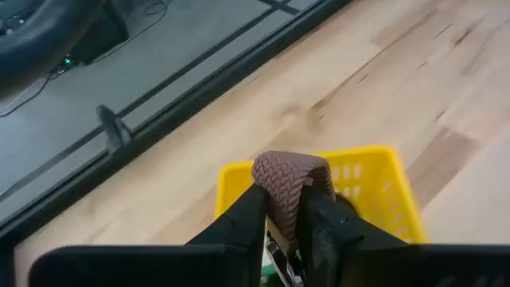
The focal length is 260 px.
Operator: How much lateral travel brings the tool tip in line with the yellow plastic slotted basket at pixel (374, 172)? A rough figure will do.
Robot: right: 6 centimetres
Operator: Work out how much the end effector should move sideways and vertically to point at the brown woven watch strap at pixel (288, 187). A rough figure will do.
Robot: right: 0 centimetres, up: 1 centimetre
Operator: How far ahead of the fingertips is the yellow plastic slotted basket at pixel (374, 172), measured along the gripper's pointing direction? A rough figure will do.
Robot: 5 centimetres
